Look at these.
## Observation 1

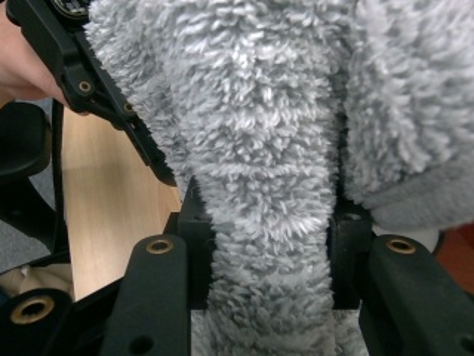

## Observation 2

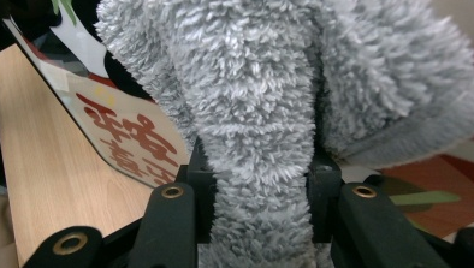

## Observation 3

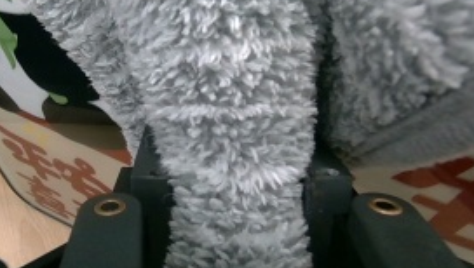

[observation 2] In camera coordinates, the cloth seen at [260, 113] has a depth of 0.07 metres.
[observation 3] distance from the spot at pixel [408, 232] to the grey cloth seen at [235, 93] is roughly 0.04 metres
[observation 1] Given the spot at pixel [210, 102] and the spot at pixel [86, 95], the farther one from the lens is the spot at pixel [86, 95].
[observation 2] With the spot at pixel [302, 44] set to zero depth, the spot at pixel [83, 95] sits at 0.13 metres.
